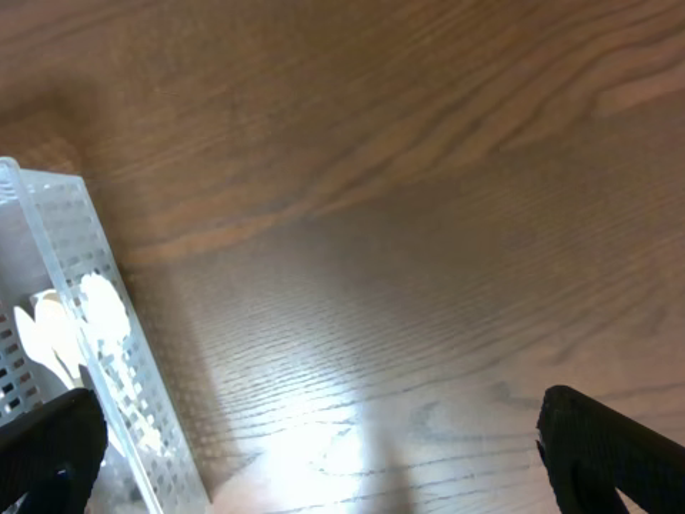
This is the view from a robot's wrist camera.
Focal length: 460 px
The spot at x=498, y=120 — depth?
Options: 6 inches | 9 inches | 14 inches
14 inches
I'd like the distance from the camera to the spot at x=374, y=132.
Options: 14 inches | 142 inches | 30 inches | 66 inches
14 inches
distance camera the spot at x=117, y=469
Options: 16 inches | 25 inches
16 inches
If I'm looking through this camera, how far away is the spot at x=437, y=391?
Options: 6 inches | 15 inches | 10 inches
15 inches
